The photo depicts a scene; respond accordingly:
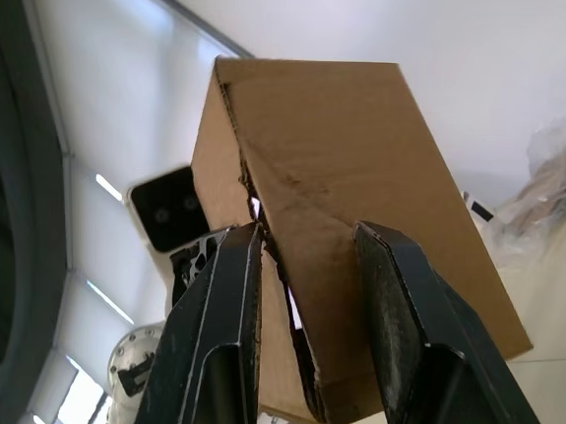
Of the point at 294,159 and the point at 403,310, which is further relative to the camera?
the point at 294,159

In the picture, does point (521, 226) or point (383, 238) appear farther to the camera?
point (521, 226)

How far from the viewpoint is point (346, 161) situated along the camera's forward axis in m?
0.12

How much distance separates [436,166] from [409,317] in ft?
0.26

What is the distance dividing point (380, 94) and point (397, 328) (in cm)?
9.0

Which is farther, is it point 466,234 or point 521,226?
point 521,226

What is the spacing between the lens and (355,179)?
11.4 centimetres

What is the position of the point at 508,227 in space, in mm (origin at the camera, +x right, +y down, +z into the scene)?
(324, 22, 548)

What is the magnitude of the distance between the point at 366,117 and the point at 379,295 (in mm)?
68

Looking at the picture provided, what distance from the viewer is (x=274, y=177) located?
0.348 feet

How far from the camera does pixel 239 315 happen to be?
0.06 metres

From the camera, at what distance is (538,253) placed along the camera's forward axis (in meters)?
0.51

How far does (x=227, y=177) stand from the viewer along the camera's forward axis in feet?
0.40

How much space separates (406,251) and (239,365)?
0.121 feet

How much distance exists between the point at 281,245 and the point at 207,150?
0.192 ft

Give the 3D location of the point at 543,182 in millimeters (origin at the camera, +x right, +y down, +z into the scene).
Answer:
(384, -44, 559)

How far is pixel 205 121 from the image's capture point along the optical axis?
13.2cm

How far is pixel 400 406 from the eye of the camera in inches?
2.65

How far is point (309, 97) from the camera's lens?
12.1cm

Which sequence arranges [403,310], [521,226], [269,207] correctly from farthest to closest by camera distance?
[521,226], [269,207], [403,310]

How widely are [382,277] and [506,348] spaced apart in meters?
0.06

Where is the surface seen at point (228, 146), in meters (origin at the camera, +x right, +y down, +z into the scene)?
(-0.016, -0.020, 0.116)

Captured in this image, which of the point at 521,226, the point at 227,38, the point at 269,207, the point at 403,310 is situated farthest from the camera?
the point at 227,38
